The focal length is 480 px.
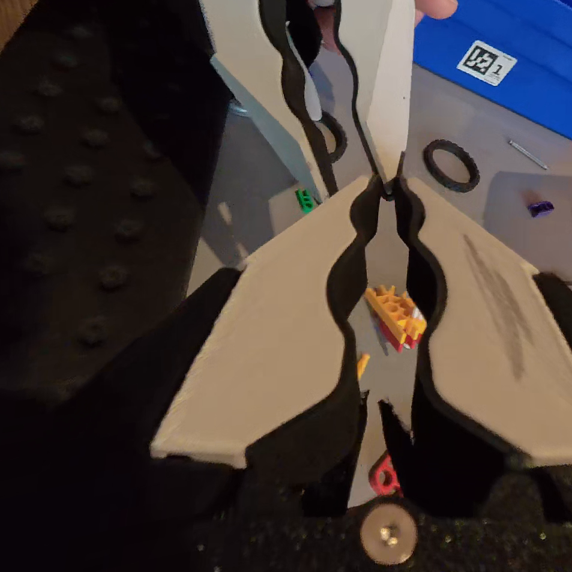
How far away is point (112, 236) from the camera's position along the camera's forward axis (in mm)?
207

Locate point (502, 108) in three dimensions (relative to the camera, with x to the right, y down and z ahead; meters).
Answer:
(0.196, -0.161, 0.390)

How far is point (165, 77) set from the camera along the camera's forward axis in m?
0.254

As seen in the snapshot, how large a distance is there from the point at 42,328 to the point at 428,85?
12.63 inches

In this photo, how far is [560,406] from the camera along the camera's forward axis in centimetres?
6.5

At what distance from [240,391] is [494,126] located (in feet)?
1.241

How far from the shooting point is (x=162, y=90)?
0.249m

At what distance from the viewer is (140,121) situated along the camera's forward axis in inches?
9.31

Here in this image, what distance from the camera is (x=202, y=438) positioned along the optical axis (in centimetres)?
7.2

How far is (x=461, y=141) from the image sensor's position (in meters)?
0.345

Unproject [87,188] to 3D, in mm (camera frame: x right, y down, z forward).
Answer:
(-76, -41, 214)

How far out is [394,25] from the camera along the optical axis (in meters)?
0.134

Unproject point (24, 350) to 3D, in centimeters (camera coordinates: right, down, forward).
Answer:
(-8.0, 1.8, 18.2)

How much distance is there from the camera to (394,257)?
0.272 meters
